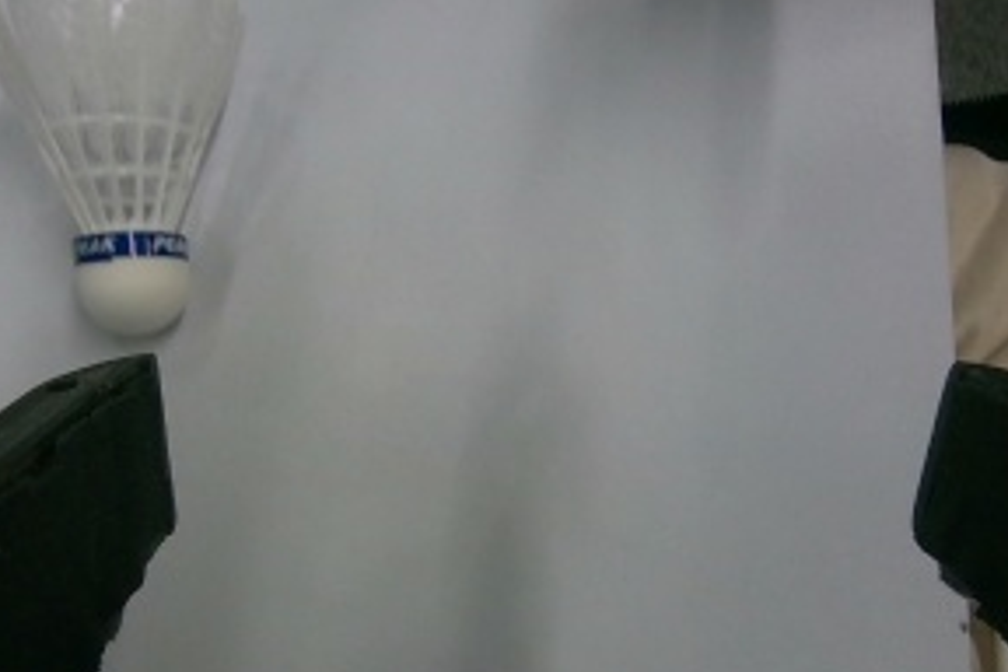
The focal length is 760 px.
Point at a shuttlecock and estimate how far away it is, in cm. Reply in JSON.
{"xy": [117, 131], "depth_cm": 16.9}
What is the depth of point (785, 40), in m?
0.23
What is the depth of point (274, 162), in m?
0.21
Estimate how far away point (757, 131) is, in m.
0.23
